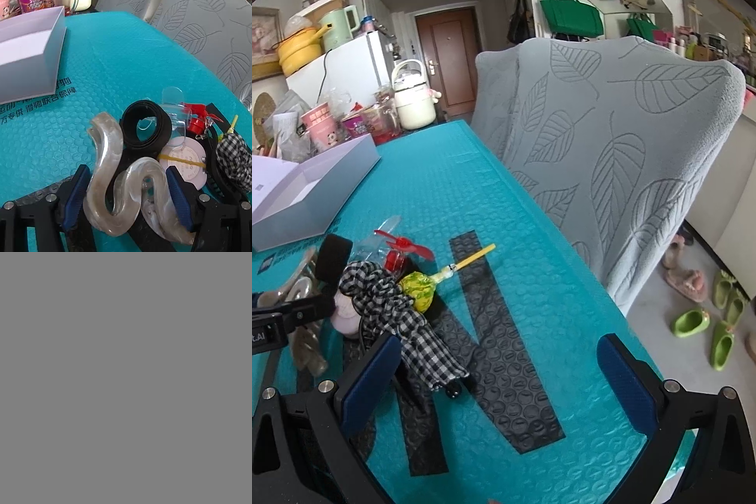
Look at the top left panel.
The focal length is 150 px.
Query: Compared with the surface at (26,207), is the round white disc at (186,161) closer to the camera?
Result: No
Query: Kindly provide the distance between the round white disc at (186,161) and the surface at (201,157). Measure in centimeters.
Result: 2 centimeters
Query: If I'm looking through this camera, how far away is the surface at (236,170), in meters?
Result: 0.11 meters
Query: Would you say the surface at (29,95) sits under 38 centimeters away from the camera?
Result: Yes
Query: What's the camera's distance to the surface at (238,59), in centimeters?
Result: 27 centimeters
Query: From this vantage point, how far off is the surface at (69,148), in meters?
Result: 0.13 meters
